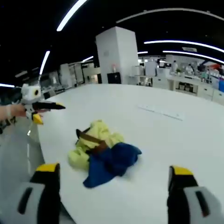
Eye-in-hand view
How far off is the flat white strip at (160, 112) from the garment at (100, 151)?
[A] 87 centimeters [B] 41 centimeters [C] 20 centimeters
B
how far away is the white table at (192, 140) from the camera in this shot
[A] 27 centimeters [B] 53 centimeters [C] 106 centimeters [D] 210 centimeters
A
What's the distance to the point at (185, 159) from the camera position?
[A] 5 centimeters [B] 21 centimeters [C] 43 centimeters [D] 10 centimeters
B
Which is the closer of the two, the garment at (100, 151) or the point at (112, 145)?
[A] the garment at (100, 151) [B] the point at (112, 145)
A
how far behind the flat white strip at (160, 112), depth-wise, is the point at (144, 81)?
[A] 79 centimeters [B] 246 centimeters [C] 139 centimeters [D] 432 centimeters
B
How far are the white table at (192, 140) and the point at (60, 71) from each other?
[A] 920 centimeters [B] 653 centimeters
B
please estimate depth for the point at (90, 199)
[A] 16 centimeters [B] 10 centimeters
A
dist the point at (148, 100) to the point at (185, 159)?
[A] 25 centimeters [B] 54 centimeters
B
